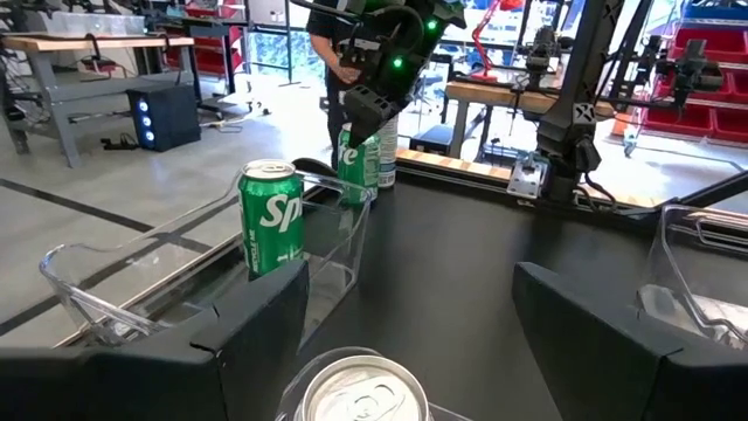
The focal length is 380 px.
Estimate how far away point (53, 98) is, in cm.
253.0
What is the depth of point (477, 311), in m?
0.412
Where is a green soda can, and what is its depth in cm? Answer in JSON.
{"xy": [357, 159], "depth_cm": 57.9}
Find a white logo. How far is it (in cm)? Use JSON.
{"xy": [282, 216], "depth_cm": 39.3}
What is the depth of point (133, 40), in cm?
272.2
